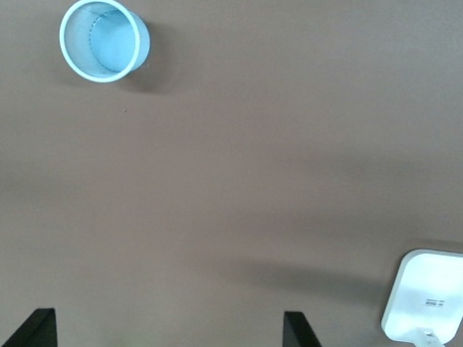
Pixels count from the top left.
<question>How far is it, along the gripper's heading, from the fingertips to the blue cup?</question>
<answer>Looks like 0.376 meters.</answer>
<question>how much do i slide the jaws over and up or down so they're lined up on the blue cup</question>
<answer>0.114 meters left and 0.207 meters up.</answer>
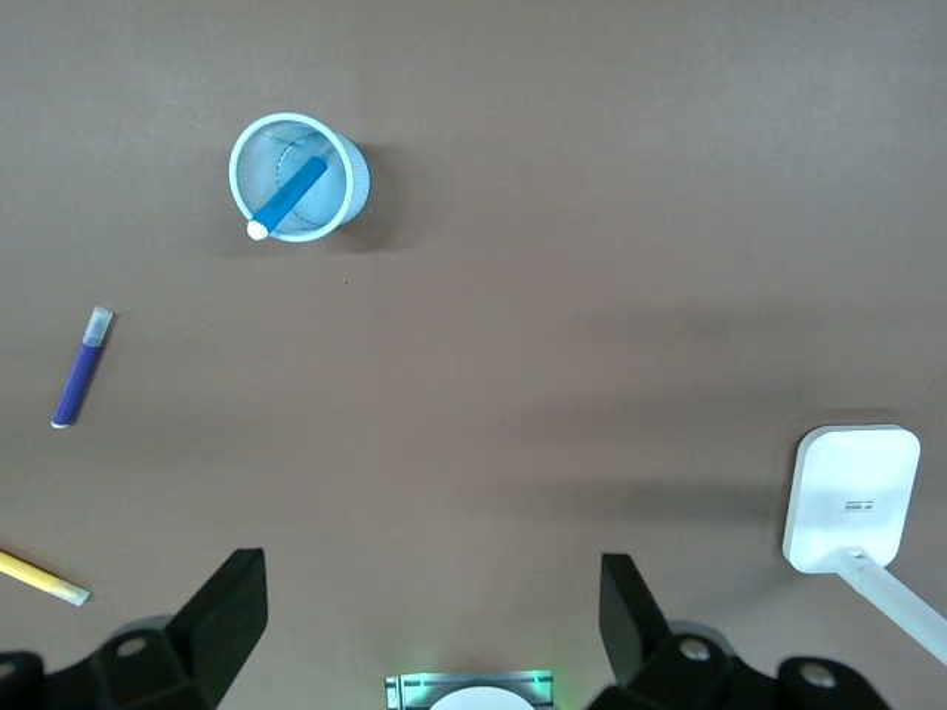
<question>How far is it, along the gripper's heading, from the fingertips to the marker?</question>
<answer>Looks like 0.291 meters.</answer>
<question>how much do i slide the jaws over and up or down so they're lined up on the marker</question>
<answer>0.127 meters left and 0.151 meters up.</answer>
